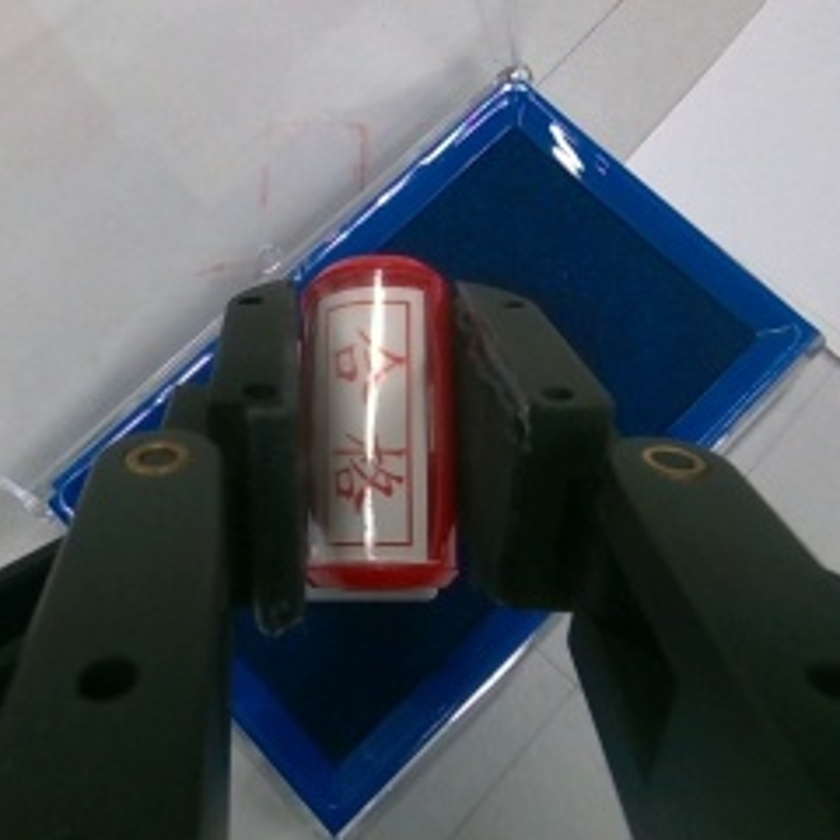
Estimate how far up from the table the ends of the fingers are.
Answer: I'd estimate 5.6 centimetres.
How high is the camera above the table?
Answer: The camera is at 16.0 centimetres.
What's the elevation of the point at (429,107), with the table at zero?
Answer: Its height is 0.0 centimetres.
